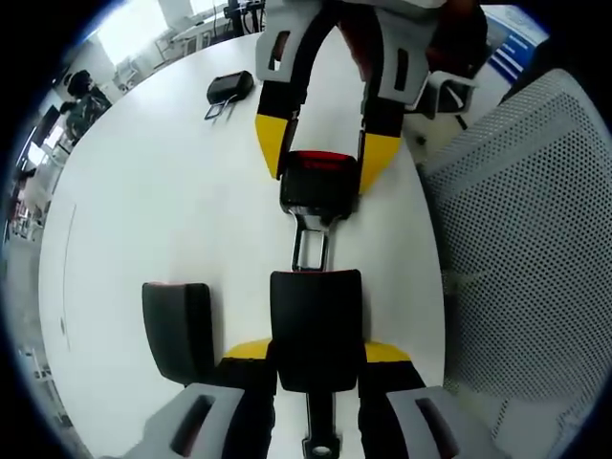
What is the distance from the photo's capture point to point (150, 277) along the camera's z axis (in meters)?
0.138

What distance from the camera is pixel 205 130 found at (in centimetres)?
17.4

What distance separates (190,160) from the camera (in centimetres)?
16.5

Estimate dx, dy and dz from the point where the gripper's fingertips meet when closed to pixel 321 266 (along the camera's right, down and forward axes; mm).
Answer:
(3, -42, 20)

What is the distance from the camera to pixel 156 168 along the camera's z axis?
0.543 feet

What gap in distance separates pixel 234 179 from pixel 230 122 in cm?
7.8

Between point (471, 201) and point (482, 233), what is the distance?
2.6 cm

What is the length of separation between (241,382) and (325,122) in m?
0.205

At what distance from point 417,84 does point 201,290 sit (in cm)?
18.9

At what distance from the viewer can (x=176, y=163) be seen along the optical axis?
16.5cm

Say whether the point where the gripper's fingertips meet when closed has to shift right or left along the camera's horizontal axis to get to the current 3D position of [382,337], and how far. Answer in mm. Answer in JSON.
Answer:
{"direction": "right", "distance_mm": 47}

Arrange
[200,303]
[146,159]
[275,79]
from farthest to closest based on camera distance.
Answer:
[146,159]
[200,303]
[275,79]

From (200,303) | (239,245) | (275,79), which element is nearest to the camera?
(275,79)

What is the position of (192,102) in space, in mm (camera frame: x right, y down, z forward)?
(-163, -190, 192)

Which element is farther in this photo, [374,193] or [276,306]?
[374,193]

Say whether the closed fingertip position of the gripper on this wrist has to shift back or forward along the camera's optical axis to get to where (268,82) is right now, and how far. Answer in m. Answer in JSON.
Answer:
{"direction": "back", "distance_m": 0.024}

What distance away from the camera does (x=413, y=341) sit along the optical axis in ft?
0.406

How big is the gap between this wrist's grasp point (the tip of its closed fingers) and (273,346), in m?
0.031

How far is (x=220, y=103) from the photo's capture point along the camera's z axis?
0.595ft

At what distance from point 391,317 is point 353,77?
0.893 ft

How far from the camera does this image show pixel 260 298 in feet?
0.440

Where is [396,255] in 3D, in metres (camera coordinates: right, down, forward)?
(0.062, 0.010, 0.139)

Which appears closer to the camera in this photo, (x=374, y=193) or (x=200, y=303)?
(x=200, y=303)

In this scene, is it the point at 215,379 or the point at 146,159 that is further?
the point at 146,159

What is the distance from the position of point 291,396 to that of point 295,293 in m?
0.087

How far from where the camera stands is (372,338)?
12.6 cm

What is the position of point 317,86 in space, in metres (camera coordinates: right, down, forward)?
(0.007, -0.183, 0.187)
